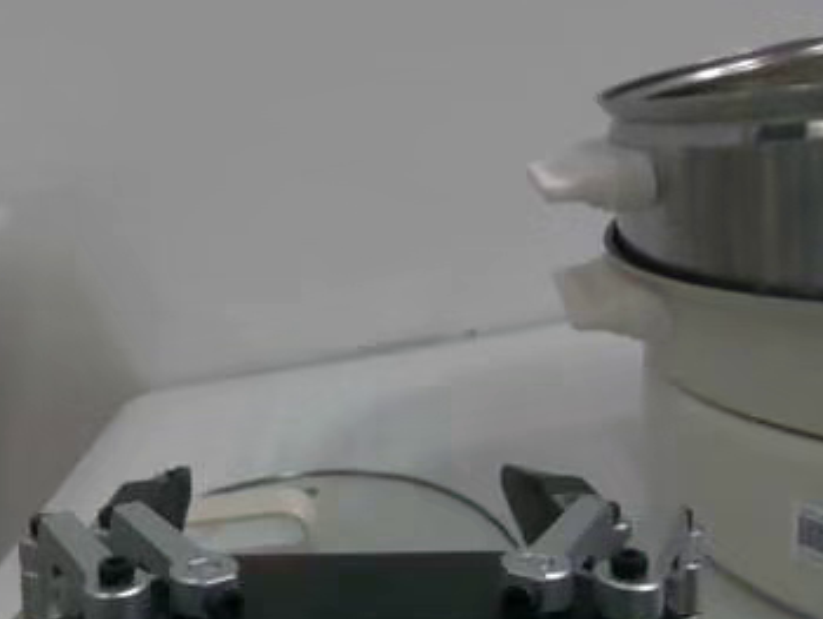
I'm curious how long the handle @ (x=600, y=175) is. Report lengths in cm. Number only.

5.4

